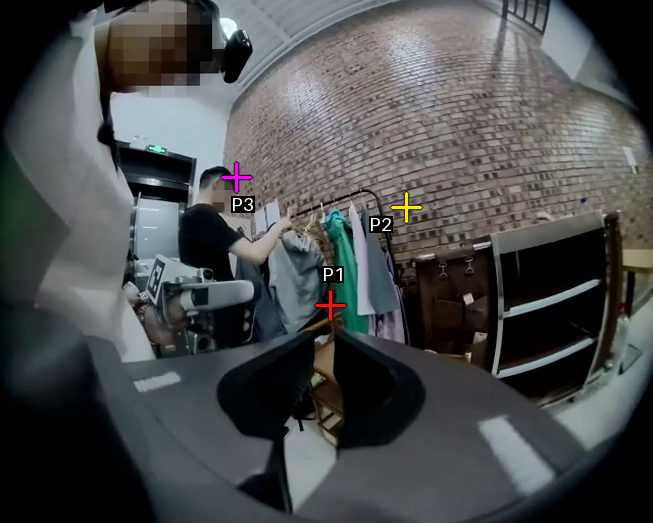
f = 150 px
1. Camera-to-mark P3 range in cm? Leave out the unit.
198.0
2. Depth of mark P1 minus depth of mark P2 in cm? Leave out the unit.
35.8
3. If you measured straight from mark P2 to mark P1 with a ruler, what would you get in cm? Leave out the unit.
99.0
